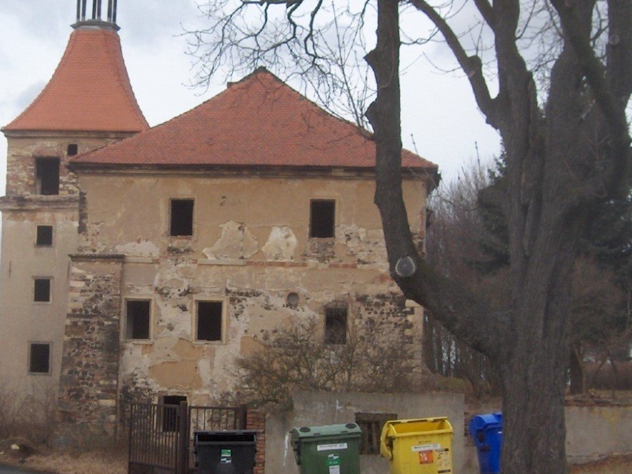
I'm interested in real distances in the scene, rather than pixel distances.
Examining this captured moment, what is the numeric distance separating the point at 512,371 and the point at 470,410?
14.7 meters

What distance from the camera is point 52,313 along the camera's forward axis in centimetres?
4953

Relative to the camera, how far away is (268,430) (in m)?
24.0

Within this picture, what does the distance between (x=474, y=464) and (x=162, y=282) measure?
1350 centimetres

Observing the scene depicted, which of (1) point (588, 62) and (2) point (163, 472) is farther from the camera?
(2) point (163, 472)

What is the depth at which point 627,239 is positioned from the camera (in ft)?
127

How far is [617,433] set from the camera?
1014 inches

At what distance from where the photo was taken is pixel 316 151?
37.3m

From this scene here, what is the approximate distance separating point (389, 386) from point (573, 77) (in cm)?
1683

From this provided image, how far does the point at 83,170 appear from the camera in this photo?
3636cm

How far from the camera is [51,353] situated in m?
48.6

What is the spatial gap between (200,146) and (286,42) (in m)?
24.9

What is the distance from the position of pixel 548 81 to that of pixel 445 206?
41228 mm

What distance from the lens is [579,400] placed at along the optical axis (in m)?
26.7

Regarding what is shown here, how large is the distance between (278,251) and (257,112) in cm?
535

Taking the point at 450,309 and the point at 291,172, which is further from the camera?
the point at 291,172

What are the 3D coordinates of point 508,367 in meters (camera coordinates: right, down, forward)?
(1.78, 1.22, 11.56)

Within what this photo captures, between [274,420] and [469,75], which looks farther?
[274,420]

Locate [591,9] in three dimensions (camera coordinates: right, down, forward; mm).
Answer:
(2451, -2038, 11350)

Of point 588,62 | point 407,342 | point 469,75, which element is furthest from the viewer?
point 407,342

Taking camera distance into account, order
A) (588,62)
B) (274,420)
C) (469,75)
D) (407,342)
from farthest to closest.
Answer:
(407,342), (274,420), (469,75), (588,62)

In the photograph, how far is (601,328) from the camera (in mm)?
36288

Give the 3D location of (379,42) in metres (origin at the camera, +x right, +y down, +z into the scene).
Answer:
(0.60, -1.89, 12.07)
